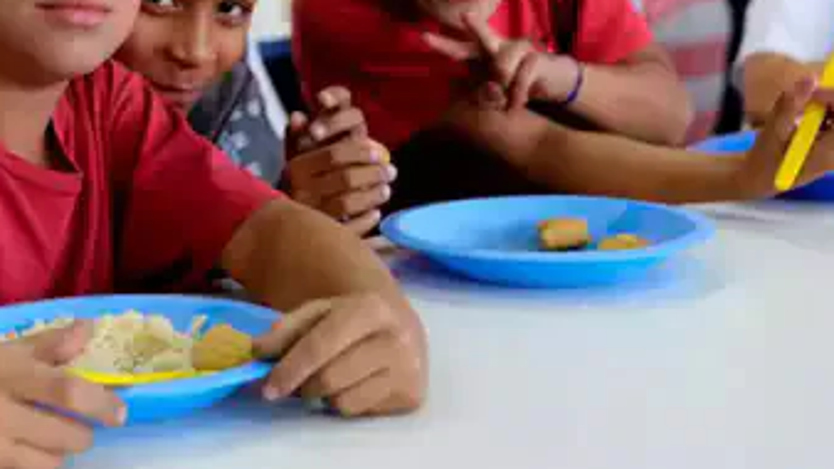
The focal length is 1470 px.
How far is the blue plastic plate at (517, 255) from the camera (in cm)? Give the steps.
Edge pixels: (379, 228), (710, 228)
True size ≈ 32.4 cm
Size in the image = 710 − 379 = 331 px
Distance from the camera = focal length × true size ÷ size in the image = 1470 × 32.4 ÷ 331 = 143.9 cm
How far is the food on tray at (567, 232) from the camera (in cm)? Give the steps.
Edge pixels: (537, 237), (589, 230)
True size ≈ 5.0 cm
Size in the image = √((589 − 537)² + (237 − 230)²) = 52 px
Distance from the camera = focal length × true size ÷ size in the image = 1470 × 5.0 ÷ 52 = 141.3 cm
